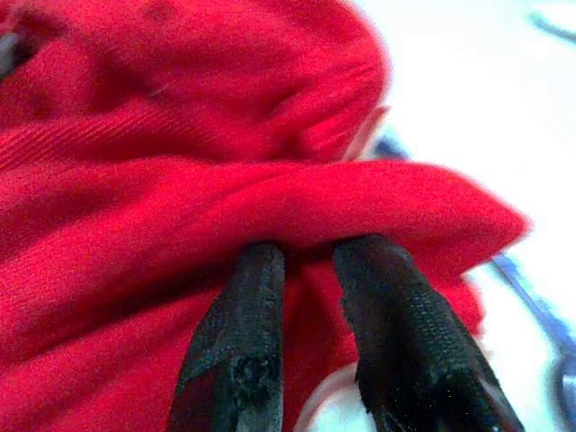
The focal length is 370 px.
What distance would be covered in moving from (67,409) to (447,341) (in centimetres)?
8.7

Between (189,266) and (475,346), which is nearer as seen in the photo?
(475,346)

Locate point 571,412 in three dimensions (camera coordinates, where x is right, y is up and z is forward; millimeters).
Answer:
(103, -74, 131)

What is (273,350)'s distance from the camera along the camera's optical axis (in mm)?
60

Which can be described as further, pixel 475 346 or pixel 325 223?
pixel 325 223

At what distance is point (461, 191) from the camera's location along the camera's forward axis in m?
0.097

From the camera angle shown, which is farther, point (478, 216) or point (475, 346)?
point (478, 216)

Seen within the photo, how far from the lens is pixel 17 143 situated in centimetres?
8.6

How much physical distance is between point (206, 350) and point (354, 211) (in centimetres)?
4.5

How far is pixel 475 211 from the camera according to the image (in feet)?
0.316

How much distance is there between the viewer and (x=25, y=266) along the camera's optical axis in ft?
0.278

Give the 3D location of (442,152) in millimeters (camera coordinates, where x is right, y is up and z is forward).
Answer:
(86, 32, 202)

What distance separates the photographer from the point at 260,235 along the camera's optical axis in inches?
3.41

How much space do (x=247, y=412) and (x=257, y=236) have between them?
0.041 m

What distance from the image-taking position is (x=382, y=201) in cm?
8.7

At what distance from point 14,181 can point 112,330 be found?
4.2cm

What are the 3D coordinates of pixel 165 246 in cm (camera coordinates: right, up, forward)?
(-3.0, -0.9, 8.6)

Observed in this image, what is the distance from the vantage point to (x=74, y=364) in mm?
86

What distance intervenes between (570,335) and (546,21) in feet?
0.886

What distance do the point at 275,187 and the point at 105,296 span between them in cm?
4.9

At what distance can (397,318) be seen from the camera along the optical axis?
0.202ft
